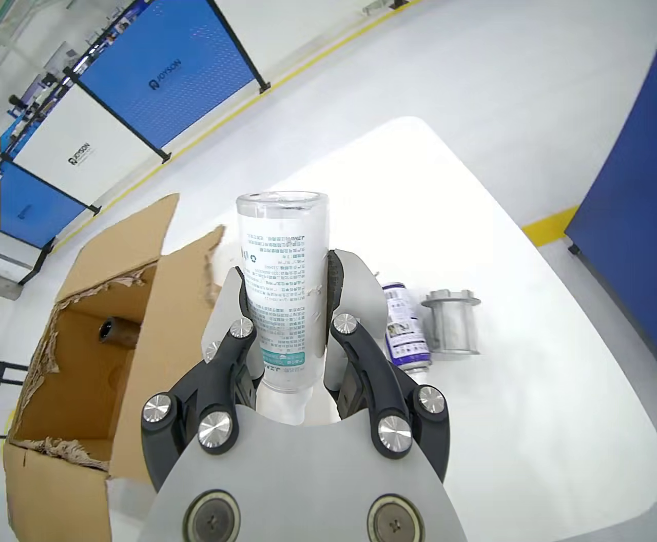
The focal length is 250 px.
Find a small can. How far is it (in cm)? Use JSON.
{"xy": [404, 328], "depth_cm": 26.1}
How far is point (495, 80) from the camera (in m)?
1.272
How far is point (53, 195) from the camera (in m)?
2.969
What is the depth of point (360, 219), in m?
0.411
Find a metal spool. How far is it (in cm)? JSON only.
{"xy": [452, 322], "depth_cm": 25.1}
